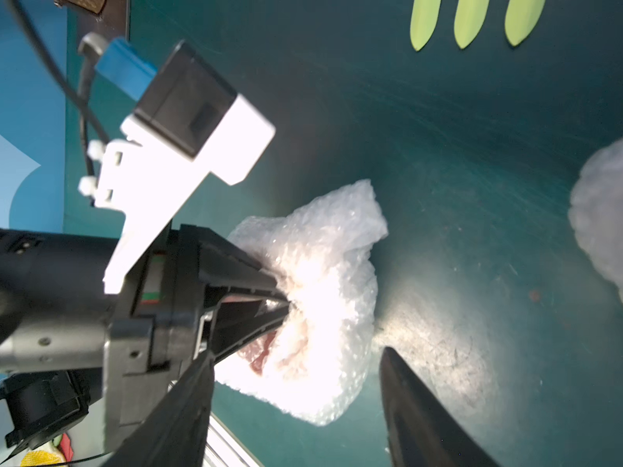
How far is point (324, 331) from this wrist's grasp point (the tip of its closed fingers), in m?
0.051

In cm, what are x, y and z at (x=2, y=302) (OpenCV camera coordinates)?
(-12.0, 2.5, 9.2)

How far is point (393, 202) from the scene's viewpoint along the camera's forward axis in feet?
0.655

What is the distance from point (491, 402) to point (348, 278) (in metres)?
0.135

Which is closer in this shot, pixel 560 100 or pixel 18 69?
pixel 560 100

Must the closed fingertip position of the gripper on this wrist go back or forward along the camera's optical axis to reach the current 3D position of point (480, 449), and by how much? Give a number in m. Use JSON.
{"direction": "back", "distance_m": 0.033}

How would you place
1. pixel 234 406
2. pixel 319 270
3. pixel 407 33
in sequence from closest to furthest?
1. pixel 319 270
2. pixel 407 33
3. pixel 234 406

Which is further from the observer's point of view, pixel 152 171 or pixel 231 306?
pixel 231 306

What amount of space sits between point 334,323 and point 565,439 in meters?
0.159

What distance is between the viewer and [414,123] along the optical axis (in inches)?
7.37

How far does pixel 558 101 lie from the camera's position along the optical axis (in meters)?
0.157

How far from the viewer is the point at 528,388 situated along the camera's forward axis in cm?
18.0

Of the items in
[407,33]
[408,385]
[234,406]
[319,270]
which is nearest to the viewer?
[408,385]

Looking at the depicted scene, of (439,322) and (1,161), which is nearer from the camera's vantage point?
(439,322)

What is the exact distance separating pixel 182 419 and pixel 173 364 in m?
0.033

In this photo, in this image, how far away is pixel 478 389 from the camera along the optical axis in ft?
0.631

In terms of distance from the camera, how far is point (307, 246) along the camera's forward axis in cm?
15.2

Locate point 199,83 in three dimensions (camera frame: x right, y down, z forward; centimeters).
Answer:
(-3.8, -4.8, 8.5)

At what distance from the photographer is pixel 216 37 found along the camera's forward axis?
0.250m

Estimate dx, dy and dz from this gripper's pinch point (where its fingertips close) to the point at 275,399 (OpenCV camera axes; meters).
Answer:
(-0.014, 0.042, 0.058)

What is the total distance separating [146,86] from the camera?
3.37 inches

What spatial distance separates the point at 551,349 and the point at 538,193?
8.8 cm

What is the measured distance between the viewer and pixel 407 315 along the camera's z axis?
8.10 inches

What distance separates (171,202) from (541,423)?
0.245 meters

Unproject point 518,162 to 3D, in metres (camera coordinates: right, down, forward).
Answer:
(0.123, -0.040, 0.167)

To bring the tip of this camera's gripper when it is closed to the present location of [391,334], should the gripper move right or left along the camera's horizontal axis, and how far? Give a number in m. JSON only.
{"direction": "right", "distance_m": 0.069}

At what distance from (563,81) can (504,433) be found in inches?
8.06
